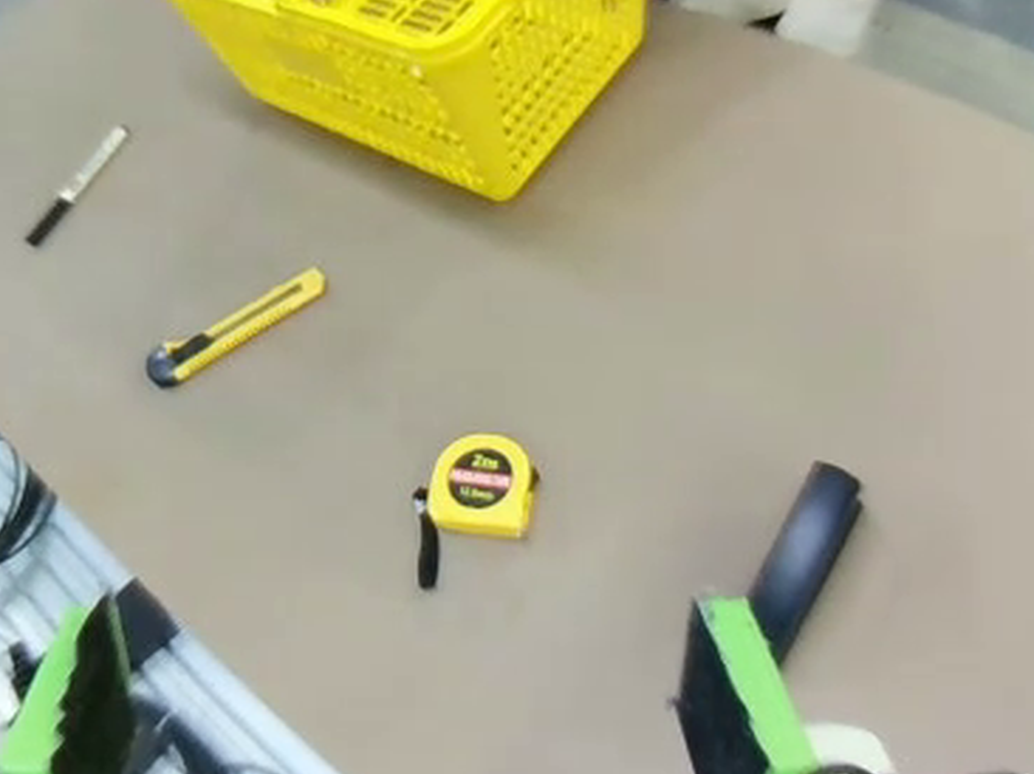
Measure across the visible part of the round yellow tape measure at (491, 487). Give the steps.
Real span ≈ 7.3 cm
Edges: (423, 525), (532, 465)
Span in the image = √((532 − 423)² + (525 − 465)²) = 124 px
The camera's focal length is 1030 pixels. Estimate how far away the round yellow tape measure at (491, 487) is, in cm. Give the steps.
Depth = focal length × real span ÷ span in the image = 1030 × 7.3 ÷ 124 = 60.6 cm
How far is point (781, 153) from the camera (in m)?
0.672
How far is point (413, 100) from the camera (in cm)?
64.5
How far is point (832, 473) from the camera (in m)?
0.486
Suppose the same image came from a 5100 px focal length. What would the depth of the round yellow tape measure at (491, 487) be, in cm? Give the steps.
Depth = focal length × real span ÷ span in the image = 5100 × 7.3 ÷ 124 = 300.2 cm
